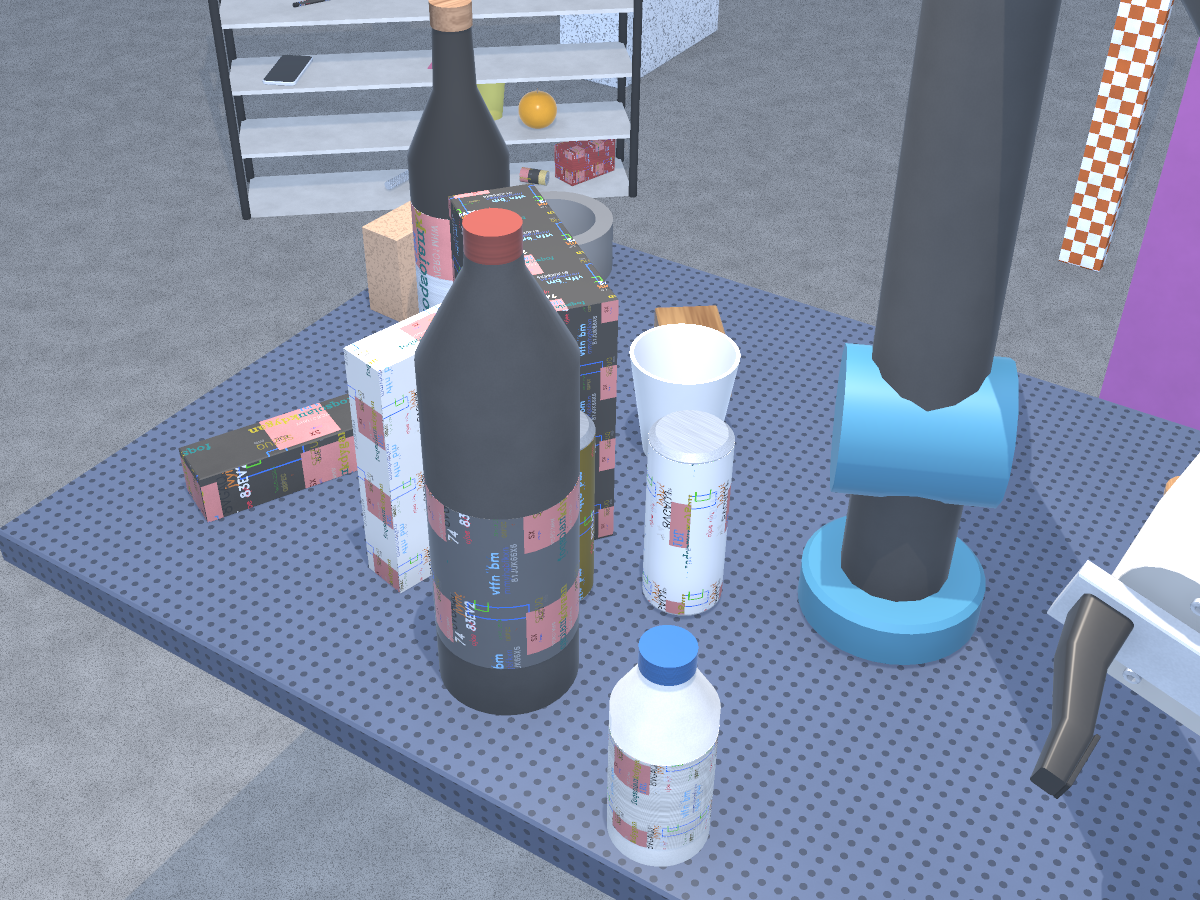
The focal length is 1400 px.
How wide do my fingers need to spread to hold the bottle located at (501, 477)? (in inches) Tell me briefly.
Measured across, the bottle located at (501, 477) comes to 3.4 inches.

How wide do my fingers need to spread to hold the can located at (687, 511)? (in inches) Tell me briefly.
Measured across, the can located at (687, 511) comes to 2.0 inches.

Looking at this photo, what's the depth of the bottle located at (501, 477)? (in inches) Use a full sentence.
Measured from the camera, the bottle located at (501, 477) is 29.0 inches away.

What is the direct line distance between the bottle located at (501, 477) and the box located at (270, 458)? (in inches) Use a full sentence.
The actual distance between the bottle located at (501, 477) and the box located at (270, 458) is close to 12.1 inches.

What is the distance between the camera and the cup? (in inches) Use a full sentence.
The camera sees the cup at a depth of 41.7 inches.

